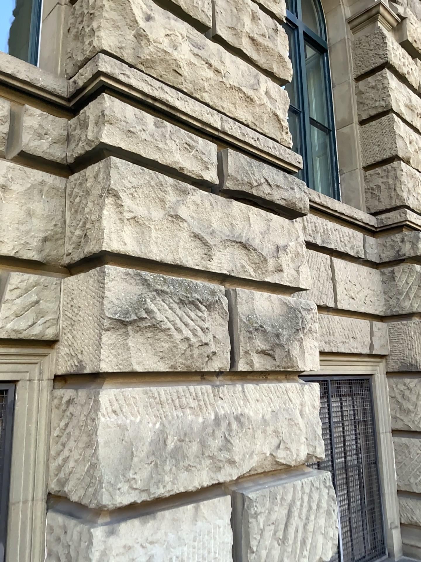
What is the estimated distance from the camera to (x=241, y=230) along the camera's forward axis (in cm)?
262

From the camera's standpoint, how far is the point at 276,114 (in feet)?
10.4

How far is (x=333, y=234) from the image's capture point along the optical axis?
13.0ft

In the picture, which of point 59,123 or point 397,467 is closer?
point 59,123

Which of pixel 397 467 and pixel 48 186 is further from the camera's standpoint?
pixel 397 467

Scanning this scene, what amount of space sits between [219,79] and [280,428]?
206cm

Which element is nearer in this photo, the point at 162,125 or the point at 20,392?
the point at 20,392

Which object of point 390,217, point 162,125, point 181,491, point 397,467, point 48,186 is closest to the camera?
point 181,491

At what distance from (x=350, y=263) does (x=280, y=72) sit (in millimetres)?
1723

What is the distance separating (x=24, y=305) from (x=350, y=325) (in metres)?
2.81

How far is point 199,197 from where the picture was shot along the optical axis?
2.45 meters

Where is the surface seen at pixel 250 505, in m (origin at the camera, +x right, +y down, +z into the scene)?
(0.19, 1.09, 2.22)

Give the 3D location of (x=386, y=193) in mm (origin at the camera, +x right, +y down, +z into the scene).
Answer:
(1713, -793, 4535)

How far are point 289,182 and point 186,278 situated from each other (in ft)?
3.76

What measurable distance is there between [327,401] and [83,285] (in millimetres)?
1990

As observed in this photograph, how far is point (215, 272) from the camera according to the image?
2443mm

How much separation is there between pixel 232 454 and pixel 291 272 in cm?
114

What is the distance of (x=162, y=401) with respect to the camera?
2.06m

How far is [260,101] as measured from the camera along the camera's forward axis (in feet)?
10.1

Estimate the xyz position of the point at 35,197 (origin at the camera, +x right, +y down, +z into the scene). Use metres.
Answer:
(-0.81, -0.36, 2.17)

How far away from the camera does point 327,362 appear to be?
12.0ft

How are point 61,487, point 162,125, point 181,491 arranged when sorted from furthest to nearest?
point 162,125
point 181,491
point 61,487

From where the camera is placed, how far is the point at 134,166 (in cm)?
216
